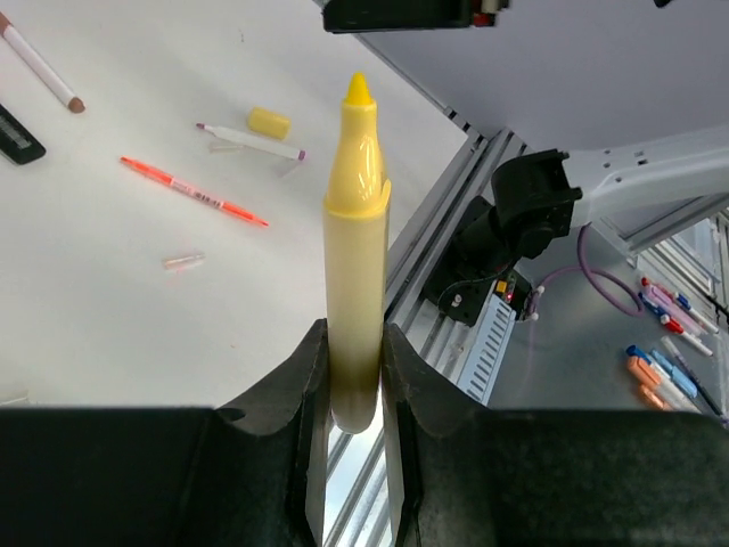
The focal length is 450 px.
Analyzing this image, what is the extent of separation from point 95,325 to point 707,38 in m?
0.751

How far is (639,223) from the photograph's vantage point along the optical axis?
0.736 meters

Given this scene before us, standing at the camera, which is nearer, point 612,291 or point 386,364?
point 386,364

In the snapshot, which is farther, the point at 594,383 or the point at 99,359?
the point at 594,383

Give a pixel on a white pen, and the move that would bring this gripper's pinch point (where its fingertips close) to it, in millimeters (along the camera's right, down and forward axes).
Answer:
(252, 141), offset (-116, -160, 310)

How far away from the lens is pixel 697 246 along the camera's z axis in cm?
89.1

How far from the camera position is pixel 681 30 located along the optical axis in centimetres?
56.0

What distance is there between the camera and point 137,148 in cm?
39.8

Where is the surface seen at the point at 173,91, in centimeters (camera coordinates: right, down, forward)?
(-19.5, -18.9, 44.7)

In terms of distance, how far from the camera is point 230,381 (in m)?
0.345

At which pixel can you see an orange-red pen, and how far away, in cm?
[194,192], 40.0 cm

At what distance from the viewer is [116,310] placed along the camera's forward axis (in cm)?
32.8

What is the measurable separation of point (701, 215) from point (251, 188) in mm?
671

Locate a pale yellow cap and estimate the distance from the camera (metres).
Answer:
[269, 122], 0.469 metres

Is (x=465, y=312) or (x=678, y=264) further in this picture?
(x=678, y=264)

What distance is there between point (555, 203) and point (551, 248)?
0.257 meters

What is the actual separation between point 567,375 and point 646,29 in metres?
0.461

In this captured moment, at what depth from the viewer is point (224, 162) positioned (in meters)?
0.437

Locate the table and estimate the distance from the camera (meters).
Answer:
[91,308], 0.321 meters

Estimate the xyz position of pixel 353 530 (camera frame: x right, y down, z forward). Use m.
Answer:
(-0.010, 0.195, 0.340)

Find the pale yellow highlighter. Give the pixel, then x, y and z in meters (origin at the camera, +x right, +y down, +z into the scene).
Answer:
(357,217), at (-0.002, -0.013, 0.093)

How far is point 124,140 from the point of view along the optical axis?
395 mm
